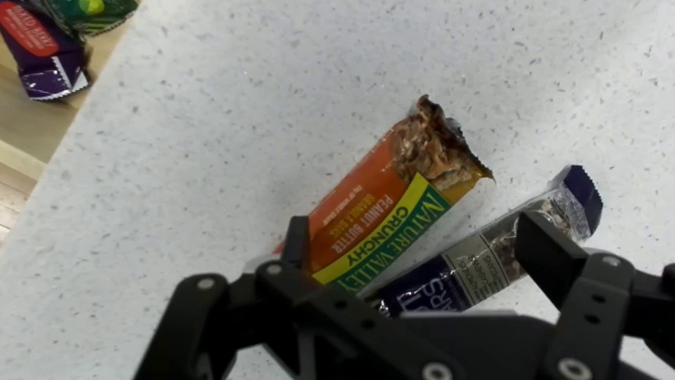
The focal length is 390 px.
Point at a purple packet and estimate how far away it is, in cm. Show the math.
Location: (48, 53)
Endpoints: (13, 56), (65, 33)
Apparent span = sqrt((65 - 13)^2 + (56 - 33)^2) = 57 px
True span ≈ 3.6 cm
Depth = focal length * true span / apparent span = 390 * 3.6 / 57 = 24.6 cm
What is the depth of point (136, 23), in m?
0.148
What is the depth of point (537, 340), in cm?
8.5
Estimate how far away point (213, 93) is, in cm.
16.2
